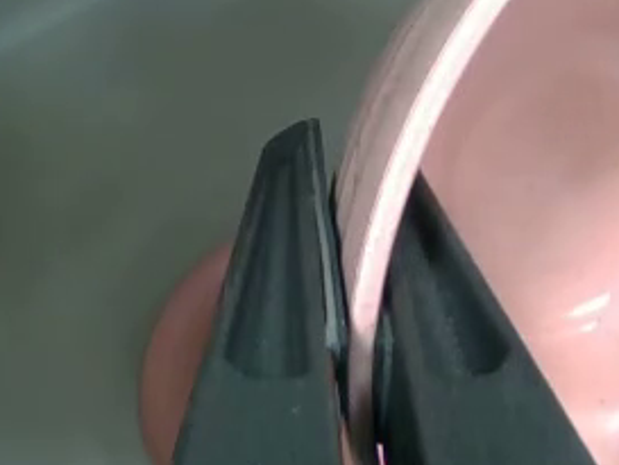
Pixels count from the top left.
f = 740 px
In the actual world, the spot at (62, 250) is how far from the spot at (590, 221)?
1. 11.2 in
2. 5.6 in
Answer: 1
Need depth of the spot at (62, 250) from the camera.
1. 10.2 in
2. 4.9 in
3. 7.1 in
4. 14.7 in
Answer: 4
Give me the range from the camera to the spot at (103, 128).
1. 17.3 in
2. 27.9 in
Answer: 1
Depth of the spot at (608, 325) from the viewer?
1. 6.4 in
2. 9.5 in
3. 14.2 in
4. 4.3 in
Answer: 1
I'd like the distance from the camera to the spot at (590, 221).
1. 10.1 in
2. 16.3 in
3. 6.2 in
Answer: 3
